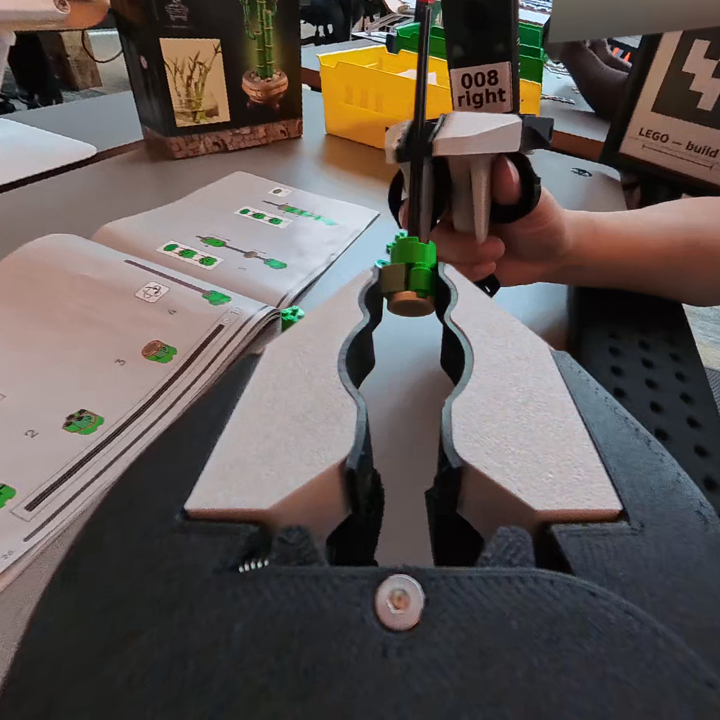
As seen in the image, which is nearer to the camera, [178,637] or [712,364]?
[178,637]

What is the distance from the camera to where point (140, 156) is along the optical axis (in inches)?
19.06

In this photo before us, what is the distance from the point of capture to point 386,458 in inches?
9.45

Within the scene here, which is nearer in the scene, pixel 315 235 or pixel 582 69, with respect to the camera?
pixel 315 235

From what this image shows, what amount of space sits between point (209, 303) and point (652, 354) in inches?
12.33

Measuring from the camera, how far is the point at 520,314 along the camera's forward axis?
34.0 centimetres

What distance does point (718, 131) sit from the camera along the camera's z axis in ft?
1.562

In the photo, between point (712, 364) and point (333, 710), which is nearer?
point (333, 710)

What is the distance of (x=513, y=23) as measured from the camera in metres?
0.217

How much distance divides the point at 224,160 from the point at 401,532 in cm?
46.8

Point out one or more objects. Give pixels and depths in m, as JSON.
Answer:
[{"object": "grey table", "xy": [247, 159], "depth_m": 0.507}, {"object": "open instruction booklet", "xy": [73, 349], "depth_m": 0.276}, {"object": "tan round tile", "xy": [407, 303], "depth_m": 0.130}, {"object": "long black axle", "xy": [420, 110], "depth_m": 0.145}]

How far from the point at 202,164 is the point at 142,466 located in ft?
1.617

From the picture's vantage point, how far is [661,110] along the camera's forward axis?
515 millimetres

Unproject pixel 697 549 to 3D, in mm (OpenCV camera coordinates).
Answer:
(47, 26, 57)

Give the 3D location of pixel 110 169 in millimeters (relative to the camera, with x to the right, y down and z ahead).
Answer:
(-256, -203, 455)

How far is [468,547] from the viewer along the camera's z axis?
0.668 feet

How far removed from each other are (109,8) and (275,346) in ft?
1.814

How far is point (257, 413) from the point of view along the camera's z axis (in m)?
0.085
